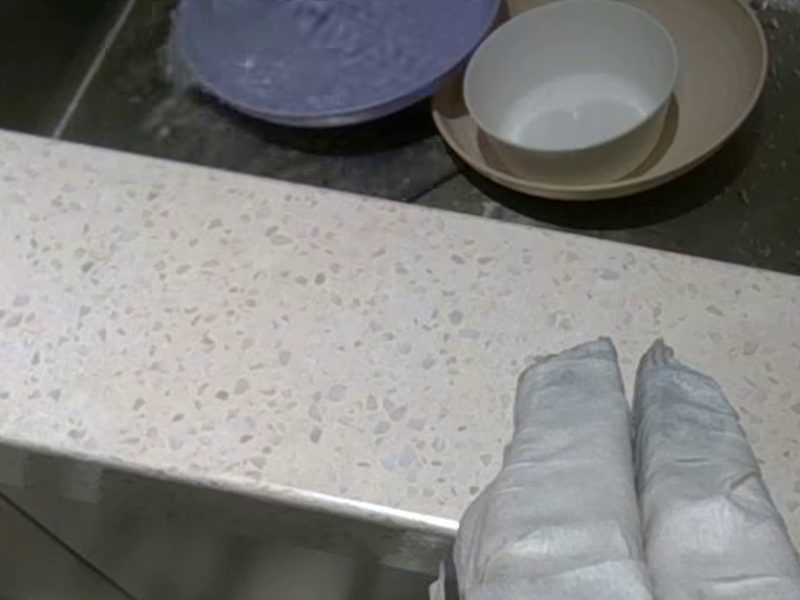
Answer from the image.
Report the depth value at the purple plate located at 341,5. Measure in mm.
577 millimeters
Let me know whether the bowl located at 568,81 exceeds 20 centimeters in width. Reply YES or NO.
NO
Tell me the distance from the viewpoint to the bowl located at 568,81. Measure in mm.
567 millimeters
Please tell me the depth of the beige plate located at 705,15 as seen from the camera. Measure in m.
0.566 meters
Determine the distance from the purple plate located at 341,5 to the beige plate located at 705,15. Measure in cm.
22.1 centimeters
